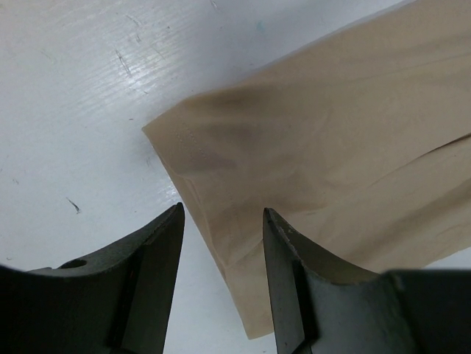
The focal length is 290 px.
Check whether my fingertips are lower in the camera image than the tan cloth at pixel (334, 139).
yes
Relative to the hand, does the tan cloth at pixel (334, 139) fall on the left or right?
right
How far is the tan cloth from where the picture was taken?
8.3 inches
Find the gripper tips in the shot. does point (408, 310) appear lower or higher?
lower
